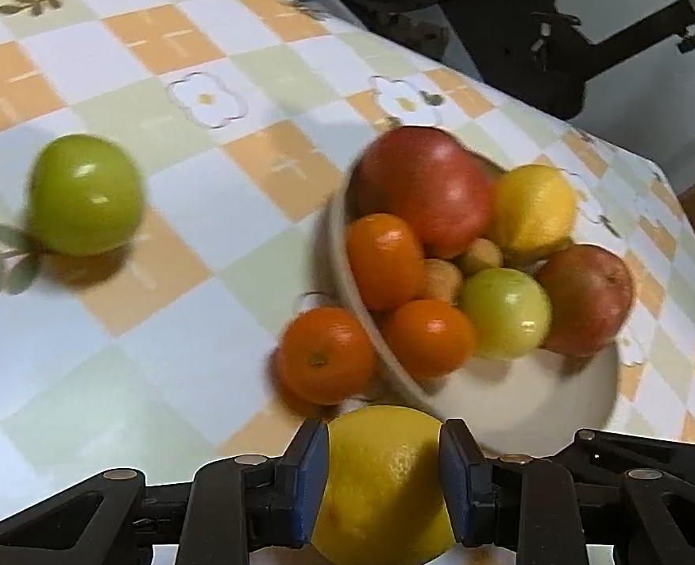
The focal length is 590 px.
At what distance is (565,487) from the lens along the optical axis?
0.093 m

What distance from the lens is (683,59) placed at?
3.961ft

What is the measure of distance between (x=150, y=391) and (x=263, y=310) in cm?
6.4

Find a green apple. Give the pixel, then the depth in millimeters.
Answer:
(87,195), 189 millimeters

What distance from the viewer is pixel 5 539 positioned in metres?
0.071

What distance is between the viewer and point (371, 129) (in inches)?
14.21

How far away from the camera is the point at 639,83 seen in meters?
1.303

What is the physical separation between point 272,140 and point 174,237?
0.090 meters

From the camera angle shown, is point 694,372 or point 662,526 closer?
point 662,526

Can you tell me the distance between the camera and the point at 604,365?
325 mm

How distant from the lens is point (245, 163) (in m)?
0.288

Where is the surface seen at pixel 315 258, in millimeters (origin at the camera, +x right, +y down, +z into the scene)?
(-15, -11, 281)

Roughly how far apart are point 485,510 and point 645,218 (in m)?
0.512

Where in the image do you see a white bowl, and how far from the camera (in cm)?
(520, 417), 29.0 cm

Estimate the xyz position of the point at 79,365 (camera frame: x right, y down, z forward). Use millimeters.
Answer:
(-96, 29, 195)

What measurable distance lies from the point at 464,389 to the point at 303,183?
0.131m

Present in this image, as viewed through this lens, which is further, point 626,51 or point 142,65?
point 626,51

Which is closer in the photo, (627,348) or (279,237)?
(279,237)

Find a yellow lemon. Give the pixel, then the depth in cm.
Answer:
[385,489], 15.2 cm

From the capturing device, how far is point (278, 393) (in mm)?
233
